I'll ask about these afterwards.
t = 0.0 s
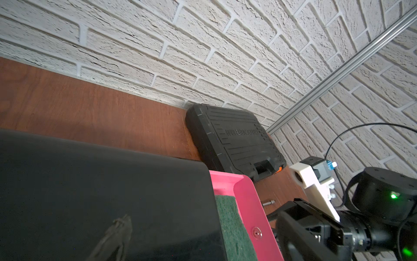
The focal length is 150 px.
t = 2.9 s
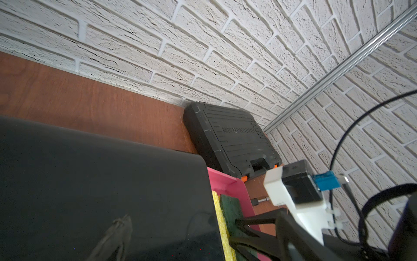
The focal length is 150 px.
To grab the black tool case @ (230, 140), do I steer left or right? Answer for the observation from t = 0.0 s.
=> Right
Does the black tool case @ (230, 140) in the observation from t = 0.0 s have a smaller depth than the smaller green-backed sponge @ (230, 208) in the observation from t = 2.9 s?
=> No
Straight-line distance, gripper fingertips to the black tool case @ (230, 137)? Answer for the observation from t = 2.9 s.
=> Roughly 38.6 centimetres
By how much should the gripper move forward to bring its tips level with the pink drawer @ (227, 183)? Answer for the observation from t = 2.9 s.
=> Roughly 16.2 centimetres
